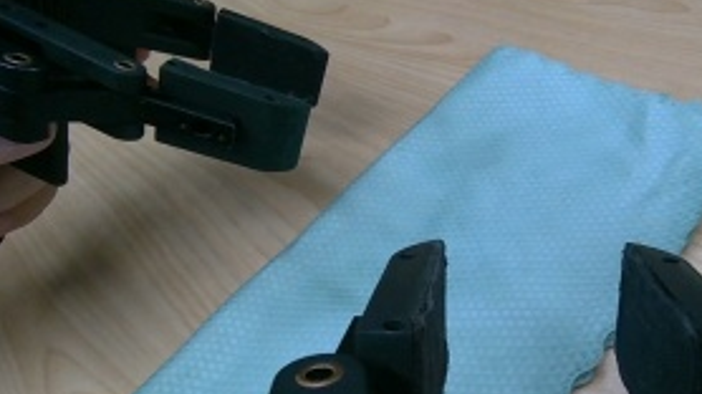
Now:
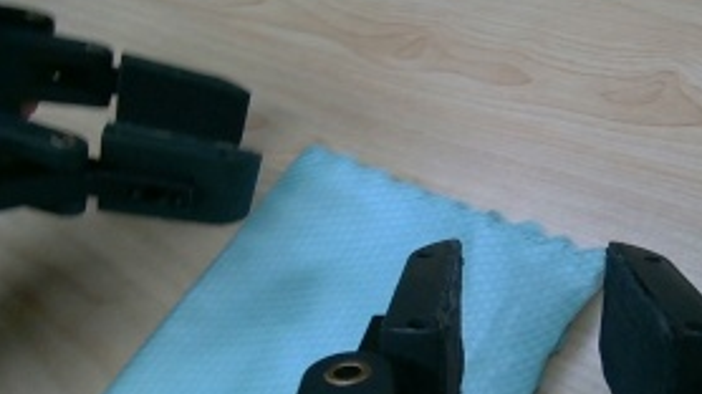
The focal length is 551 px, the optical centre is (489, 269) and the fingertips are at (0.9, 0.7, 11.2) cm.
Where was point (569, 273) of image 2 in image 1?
out of view
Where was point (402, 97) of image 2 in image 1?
[573, 21]
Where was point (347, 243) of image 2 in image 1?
[531, 116]
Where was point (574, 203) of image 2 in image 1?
out of view
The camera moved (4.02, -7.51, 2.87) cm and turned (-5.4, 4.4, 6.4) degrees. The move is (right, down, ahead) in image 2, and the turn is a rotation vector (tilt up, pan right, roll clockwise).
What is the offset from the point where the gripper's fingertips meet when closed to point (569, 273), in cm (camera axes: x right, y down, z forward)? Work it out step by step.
Same point in image 1: out of view, so can't triangulate
Depth ≈ 16.3 cm
Right of the camera = (x − centre x) × depth ÷ focal length = (569 − 489) × 16.3 ÷ 551 = 2.4 cm
Down from the camera = (y − centre y) × depth ÷ focal length = (273 − 269) × 16.3 ÷ 551 = 0.1 cm
Offset = (right, down, depth) − fingertips = (2.4, 0.1, 16.3) − (0.9, 0.7, 11.2) = (1.5, -0.6, 5.1) cm
Between the fingers? no
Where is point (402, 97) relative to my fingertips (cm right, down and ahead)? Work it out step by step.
Same point in image 1: (573, 21)
Lens distortion: small
Without the rotation = (573, 21) rotated by (5.4, -4.4, -6.4) degrees = (501, -48)
Parallax in y = -48 − 97 = -145 px
Pixels from centre = -48 − 269 = -317 px
Depth = (focal length × move down − pixels from centre × move ahead) ÷ parallax = (551 × (-7.51) − (-317) × 2.87) ÷ (-145) = (-4138.01 − (-909.79)) ÷ (-145) = -3228.22 ÷ (-145) = 22.3 cm
Right of the camera = (x − centre x) × depth ÷ focal length = (402 − 489) × 22.3 ÷ 551 = -3.5 cm
Down from the camera = (y − centre y) × depth ÷ focal length = (97 − 269) × 22.3 ÷ 551 = -7.0 cm
Offset = (right, down, depth) − fingertips = (-3.5, -7.0, 22.3) − (0.9, 0.7, 11.2) = (-4.4, -7.7, 11.1) cm
Between the fingers? no
